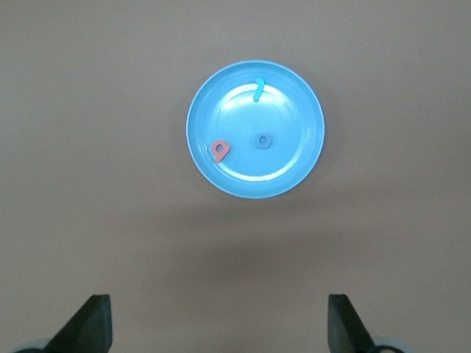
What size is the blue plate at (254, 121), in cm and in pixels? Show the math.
True size: about 19.8 cm
Edges: (186, 129), (324, 129)
Size in the image = 324 - 186 = 138 px
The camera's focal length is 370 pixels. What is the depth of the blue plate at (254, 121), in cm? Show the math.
Distance = focal length * true size / size in the image = 370 * 19.8 / 138 = 53.1 cm
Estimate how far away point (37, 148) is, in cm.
56.4
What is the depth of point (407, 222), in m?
0.561
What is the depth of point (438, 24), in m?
0.524
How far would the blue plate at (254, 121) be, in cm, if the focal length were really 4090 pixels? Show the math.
Distance = focal length * true size / size in the image = 4090 * 19.8 / 138 = 586.8 cm
